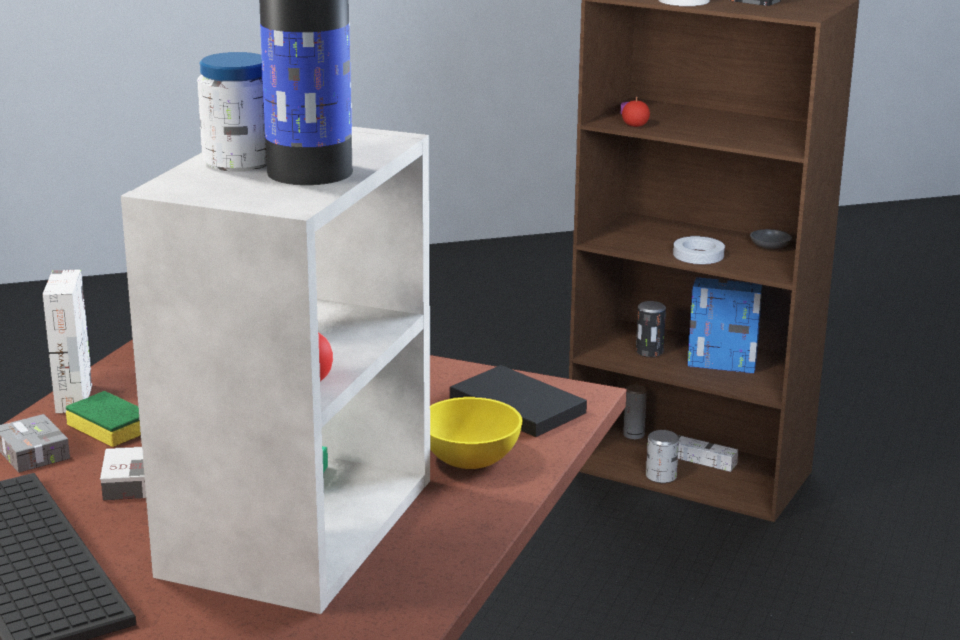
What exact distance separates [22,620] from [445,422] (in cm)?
60.7

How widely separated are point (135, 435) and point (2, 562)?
0.338 meters

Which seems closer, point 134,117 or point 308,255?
point 308,255

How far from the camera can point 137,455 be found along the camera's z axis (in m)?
1.908

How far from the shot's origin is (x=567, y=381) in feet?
7.171

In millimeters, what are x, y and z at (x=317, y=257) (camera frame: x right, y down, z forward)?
(-190, -73, 1836)

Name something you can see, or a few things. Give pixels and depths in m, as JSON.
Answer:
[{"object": "bowl", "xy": [473, 427], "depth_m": 2.009}, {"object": "keyboard", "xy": [50, 572], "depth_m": 1.687}]

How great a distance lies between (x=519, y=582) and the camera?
337.1cm

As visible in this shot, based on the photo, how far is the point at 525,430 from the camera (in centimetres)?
203.6

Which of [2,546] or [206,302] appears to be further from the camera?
[2,546]

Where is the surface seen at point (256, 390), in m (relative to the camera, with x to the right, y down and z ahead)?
(-0.224, 0.071, 1.571)

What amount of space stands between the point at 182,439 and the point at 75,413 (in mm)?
452

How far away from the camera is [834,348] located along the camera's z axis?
14.888 ft

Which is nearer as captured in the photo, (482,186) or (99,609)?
(99,609)

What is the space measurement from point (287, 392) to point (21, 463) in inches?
20.96

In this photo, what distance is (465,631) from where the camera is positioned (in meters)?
3.199

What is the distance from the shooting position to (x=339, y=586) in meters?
1.688

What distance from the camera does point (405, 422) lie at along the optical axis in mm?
1878
